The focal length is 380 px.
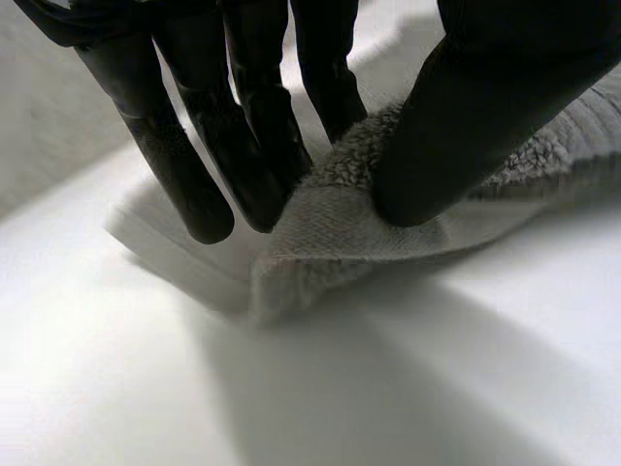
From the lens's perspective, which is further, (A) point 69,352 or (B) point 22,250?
(B) point 22,250

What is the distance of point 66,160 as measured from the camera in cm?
58.0

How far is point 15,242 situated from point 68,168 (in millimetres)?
215

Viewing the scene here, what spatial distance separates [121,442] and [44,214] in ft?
1.359

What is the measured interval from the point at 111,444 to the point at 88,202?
1.099 ft

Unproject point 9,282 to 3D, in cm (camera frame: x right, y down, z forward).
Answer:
(-25.7, 3.9, 32.1)

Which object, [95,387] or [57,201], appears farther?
[57,201]

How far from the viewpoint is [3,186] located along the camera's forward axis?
548mm

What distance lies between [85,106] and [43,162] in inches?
4.16

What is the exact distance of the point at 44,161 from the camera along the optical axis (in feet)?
1.854

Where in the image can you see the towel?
(339, 234)

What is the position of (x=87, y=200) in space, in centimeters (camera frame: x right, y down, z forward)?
(-25.0, -4.0, 42.3)

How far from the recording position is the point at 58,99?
0.552m

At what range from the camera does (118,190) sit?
0.399 meters

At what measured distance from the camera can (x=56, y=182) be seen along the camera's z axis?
1.908 ft

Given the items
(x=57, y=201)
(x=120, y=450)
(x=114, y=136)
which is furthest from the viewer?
(x=114, y=136)

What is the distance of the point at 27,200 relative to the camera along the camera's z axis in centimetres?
56.9

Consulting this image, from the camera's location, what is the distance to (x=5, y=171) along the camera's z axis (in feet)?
1.784
